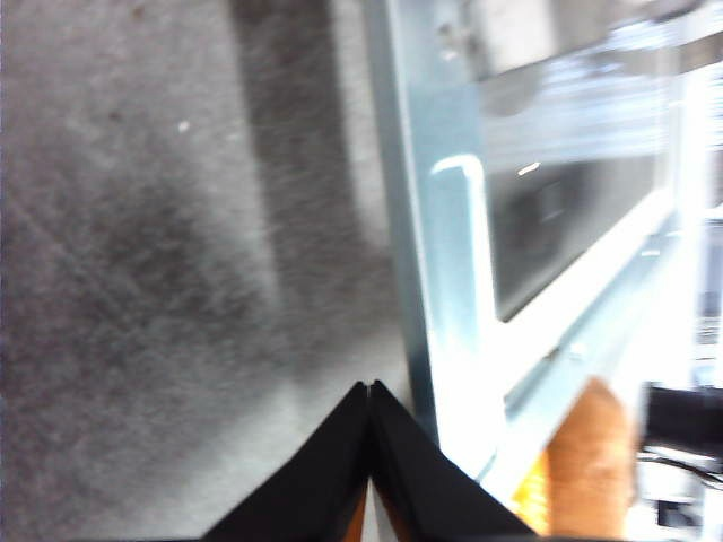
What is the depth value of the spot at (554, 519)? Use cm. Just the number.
23.1
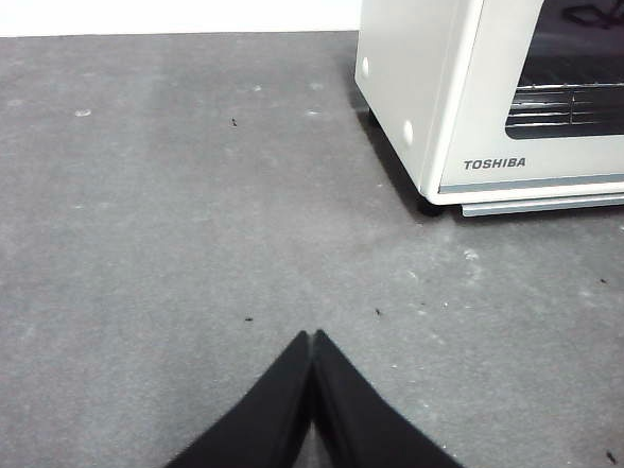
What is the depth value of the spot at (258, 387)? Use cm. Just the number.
9.3
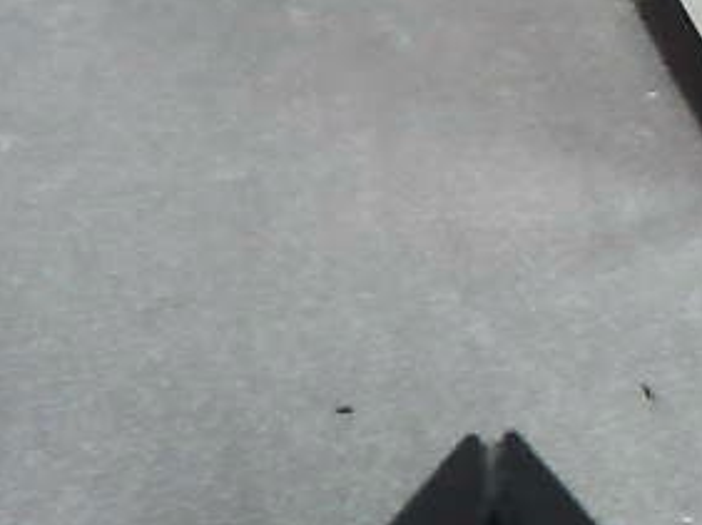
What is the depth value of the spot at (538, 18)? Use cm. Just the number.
41.1
